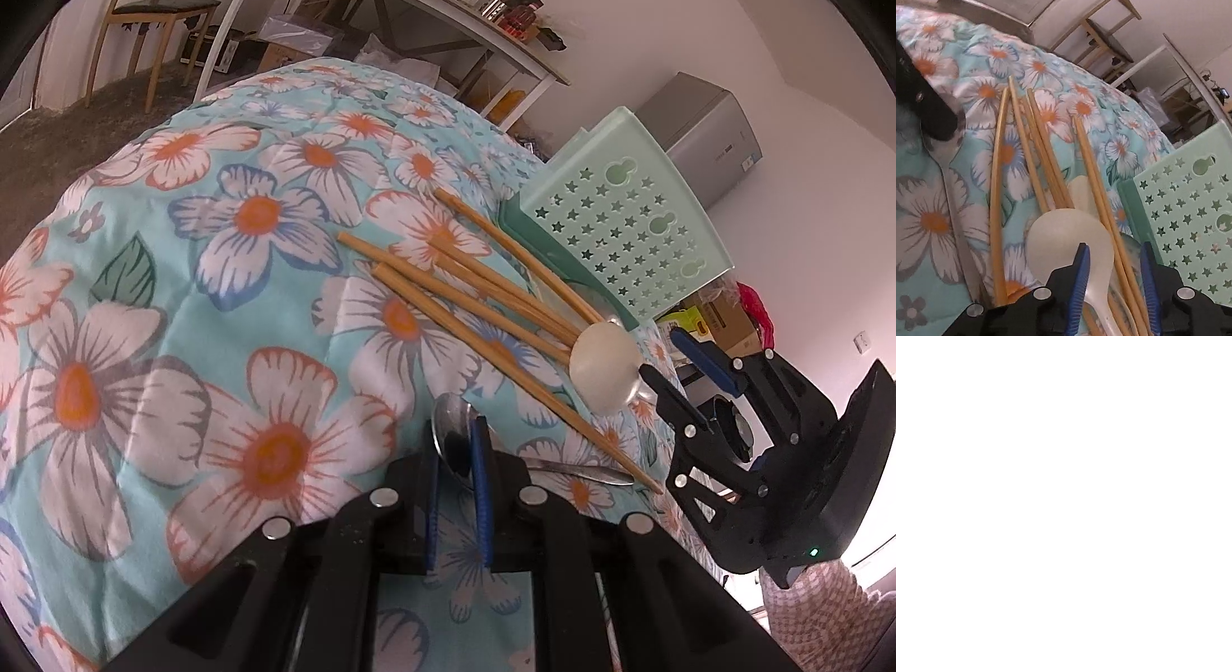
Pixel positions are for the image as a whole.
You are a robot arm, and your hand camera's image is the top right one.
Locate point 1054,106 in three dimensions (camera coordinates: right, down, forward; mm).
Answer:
(-12, -66, 242)

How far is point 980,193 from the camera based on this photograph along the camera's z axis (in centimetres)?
14.7

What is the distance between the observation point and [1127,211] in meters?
0.253

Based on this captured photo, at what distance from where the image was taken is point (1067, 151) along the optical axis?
8.59 inches

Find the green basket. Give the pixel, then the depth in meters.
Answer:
[1206,226], 0.181 meters

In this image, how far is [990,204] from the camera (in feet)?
0.481

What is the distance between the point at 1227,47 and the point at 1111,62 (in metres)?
1.448

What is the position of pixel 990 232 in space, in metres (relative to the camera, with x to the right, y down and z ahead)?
(-0.047, 0.038, 0.135)

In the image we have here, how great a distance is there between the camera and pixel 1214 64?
2021 millimetres

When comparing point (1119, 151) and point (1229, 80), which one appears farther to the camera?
point (1229, 80)

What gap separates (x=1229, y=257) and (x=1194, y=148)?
0.115 meters

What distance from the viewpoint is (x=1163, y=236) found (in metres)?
0.216

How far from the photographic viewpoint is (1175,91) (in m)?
1.738

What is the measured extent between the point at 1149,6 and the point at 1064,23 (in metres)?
0.702

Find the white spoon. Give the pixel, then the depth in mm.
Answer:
(1068, 244), 137 mm

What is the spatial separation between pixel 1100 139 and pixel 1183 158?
0.100m

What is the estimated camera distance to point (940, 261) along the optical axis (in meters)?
0.107

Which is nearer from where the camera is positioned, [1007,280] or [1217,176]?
[1007,280]

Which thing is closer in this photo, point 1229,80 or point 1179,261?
point 1179,261
